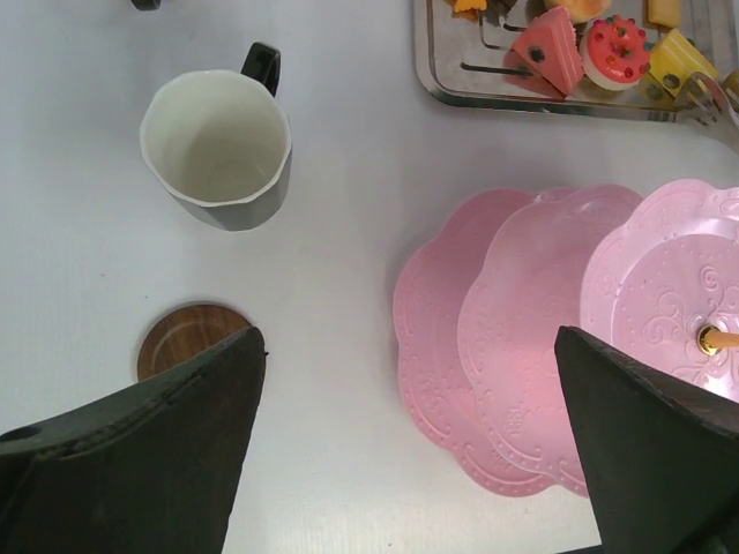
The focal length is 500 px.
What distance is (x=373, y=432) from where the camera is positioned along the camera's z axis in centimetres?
40.0

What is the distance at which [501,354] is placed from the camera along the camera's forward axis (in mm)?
311

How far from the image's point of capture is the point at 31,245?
38.3 centimetres

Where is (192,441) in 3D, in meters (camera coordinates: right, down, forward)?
(-0.036, 0.033, 0.104)

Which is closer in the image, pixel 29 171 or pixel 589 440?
pixel 589 440

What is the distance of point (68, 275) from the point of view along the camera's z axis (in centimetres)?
38.4

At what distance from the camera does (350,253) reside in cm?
41.5

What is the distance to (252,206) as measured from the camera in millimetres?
311

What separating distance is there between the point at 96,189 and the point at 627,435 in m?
0.406

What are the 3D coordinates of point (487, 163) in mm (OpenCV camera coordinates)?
(108, -103, 442)

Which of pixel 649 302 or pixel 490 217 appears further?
pixel 490 217

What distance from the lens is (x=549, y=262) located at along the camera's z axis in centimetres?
31.9

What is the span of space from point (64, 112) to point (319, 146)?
0.192 metres

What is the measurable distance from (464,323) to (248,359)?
7.43 inches

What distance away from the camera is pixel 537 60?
0.448 meters

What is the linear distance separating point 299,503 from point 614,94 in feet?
1.543

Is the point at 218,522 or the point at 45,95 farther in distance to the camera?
the point at 45,95

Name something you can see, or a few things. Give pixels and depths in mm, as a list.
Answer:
- black mug [219,150]: 382 mm
